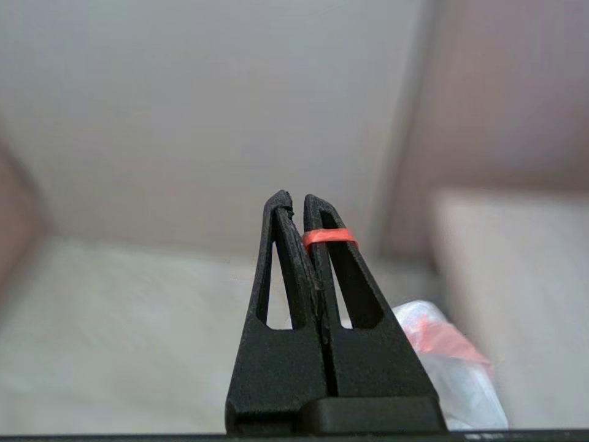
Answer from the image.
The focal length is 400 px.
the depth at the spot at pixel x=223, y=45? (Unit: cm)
Approximately 73.6 cm.
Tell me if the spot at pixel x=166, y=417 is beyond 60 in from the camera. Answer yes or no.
No.
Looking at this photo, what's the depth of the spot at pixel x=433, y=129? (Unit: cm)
Approximately 81.6 cm.
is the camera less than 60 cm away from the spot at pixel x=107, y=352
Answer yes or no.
No.
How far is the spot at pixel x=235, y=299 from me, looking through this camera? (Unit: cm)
Approximately 112.3 cm.
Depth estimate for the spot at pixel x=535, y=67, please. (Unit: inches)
Approximately 28.0 in.
